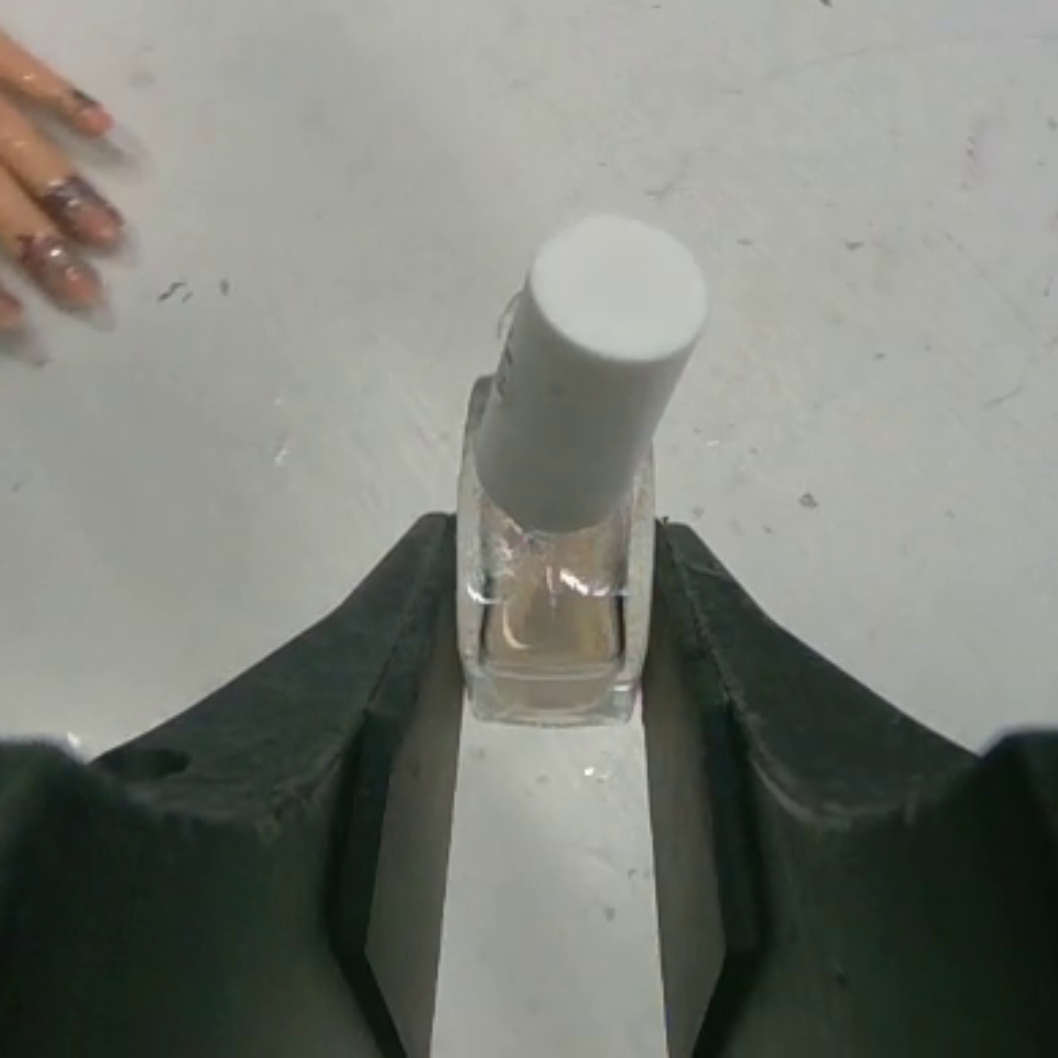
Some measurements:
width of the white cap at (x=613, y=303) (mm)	14
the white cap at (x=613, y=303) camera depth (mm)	96
